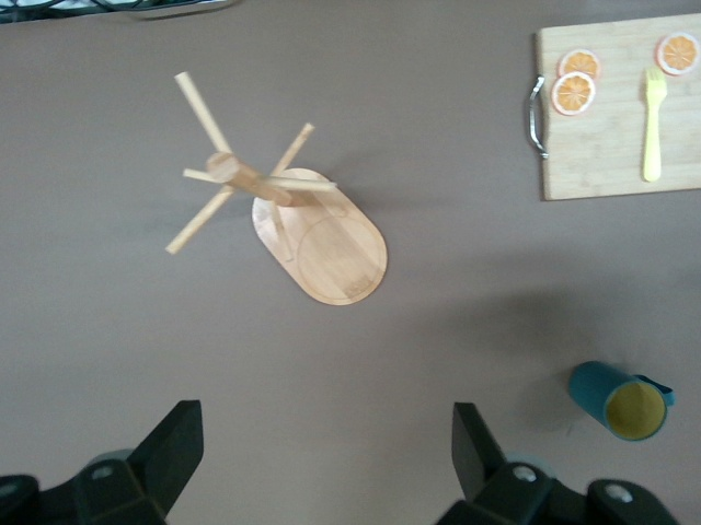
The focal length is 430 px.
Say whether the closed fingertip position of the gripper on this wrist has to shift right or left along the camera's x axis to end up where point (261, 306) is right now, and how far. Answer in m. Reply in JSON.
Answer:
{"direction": "left", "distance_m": 0.127}

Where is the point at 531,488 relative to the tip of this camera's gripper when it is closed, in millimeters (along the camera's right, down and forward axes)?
(52, -10, -65)

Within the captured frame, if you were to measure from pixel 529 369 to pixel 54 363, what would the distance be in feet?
2.343

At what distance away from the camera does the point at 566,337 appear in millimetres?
634

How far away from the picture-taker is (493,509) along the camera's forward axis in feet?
0.288

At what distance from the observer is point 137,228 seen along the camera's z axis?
2.028 ft

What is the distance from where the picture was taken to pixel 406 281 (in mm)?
626

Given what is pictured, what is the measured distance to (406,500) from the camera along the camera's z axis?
0.651 meters

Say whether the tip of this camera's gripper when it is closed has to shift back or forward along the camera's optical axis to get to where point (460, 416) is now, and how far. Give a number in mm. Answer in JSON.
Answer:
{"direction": "back", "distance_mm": 21}

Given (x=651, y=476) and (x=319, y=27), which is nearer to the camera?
(x=319, y=27)

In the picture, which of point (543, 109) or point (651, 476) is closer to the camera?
point (543, 109)

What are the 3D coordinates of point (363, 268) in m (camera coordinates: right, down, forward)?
(0.013, 0.002, 0.614)

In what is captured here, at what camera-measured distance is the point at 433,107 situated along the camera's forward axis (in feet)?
1.995

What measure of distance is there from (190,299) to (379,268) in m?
0.283

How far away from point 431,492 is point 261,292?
0.403 m

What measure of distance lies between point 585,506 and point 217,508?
0.689 meters

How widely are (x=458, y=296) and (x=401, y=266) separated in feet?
0.316

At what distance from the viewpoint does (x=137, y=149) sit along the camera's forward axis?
610mm

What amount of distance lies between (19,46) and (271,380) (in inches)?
23.50

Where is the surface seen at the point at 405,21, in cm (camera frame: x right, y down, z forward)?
(7.4, -35.0, 59.9)

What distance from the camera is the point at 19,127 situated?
606 mm

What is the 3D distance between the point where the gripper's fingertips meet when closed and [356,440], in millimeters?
519

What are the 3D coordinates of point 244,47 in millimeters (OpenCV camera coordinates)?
(-156, -314, 601)

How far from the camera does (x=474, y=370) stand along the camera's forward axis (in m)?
0.636
